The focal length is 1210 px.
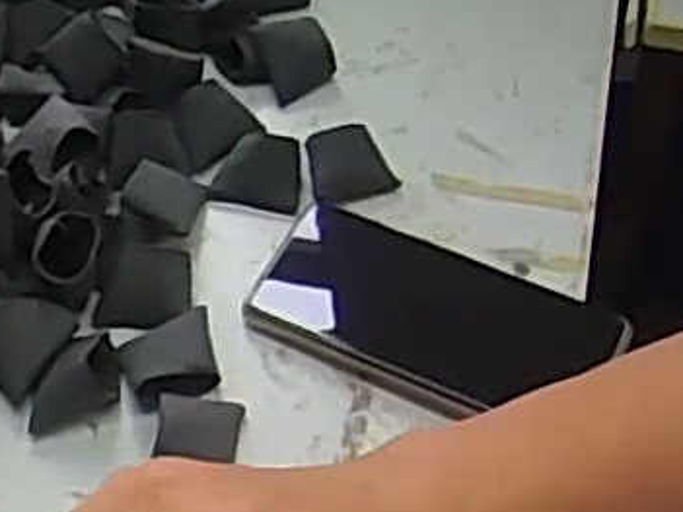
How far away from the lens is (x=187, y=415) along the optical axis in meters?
0.520

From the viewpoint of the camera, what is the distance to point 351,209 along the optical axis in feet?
1.944

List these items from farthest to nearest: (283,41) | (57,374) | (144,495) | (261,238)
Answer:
(283,41) > (261,238) > (57,374) > (144,495)

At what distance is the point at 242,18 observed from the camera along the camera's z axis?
66.2 cm

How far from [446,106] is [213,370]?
0.673ft

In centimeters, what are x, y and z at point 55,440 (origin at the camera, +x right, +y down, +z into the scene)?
(-12.2, 7.8, 52.3)

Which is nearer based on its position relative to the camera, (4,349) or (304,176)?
(4,349)

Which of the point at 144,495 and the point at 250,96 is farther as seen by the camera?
the point at 250,96

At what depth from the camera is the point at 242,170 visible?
59.8 cm

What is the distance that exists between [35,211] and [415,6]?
0.260m

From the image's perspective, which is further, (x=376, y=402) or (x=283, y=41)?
(x=283, y=41)

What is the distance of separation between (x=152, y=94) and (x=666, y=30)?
28.9 cm

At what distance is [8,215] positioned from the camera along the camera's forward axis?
53.9 cm

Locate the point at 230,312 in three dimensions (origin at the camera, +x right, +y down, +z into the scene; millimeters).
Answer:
(-51, 26, 555)

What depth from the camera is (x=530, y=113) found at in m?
0.637

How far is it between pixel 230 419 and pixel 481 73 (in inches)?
9.79

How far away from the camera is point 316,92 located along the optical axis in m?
0.645

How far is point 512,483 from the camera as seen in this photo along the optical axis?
0.291 meters

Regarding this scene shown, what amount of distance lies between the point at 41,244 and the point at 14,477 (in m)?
0.100

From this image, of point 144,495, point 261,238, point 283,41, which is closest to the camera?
point 144,495

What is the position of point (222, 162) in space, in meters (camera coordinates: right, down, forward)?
(-0.060, -0.047, 0.605)

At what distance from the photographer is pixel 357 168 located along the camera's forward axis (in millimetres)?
598

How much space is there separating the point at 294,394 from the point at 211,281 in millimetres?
71
